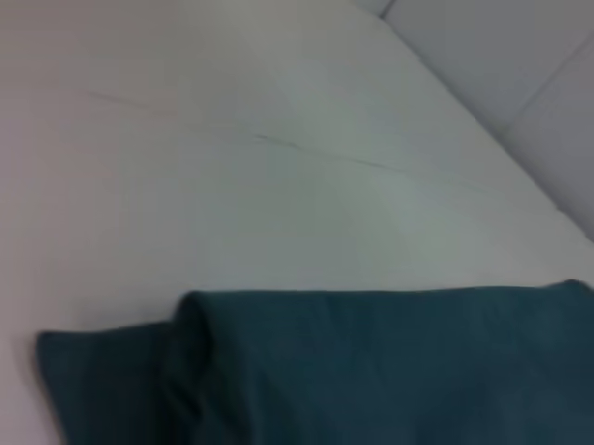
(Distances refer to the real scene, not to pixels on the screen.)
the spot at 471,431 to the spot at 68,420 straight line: 9.3 inches
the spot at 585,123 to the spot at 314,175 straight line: 25.2 inches
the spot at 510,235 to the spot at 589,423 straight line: 10.7 inches
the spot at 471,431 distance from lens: 13.5 inches
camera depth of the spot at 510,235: 26.4 inches
